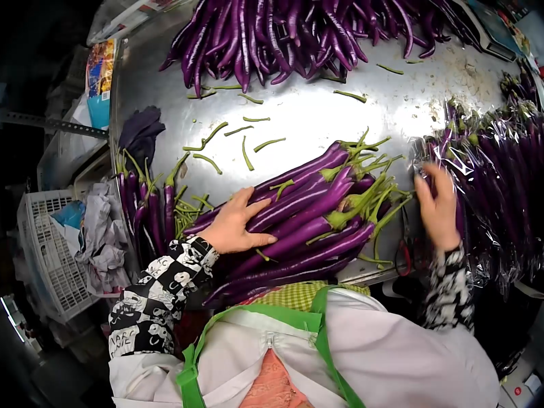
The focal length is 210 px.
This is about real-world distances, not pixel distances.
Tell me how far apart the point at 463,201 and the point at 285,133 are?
44.8cm

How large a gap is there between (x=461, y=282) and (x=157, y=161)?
2.520 feet

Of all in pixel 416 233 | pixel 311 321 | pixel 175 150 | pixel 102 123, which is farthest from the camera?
pixel 102 123

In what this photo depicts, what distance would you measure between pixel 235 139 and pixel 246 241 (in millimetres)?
261

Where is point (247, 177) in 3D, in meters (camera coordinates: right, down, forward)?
(-0.057, -0.062, 0.486)

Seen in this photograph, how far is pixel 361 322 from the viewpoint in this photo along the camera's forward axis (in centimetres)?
18.2

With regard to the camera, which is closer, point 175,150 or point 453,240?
point 453,240

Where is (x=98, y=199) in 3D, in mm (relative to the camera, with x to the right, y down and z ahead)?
(-622, -14, 557)

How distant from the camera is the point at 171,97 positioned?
0.496 meters

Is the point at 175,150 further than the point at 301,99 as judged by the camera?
Yes

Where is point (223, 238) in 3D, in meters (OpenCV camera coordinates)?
(-0.082, 0.058, 0.341)

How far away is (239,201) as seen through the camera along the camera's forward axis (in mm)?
412

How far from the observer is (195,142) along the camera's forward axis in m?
0.495

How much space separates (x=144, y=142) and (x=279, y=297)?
52.7 centimetres

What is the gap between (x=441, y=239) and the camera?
25.3 cm

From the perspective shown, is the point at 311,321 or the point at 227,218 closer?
the point at 311,321

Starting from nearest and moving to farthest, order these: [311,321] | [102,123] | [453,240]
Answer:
1. [311,321]
2. [453,240]
3. [102,123]

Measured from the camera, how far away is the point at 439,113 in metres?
0.404

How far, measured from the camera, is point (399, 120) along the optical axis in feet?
1.385

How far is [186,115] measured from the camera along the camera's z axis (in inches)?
19.60

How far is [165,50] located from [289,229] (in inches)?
26.33

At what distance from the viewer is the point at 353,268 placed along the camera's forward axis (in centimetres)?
47.1

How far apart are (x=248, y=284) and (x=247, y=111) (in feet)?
1.291
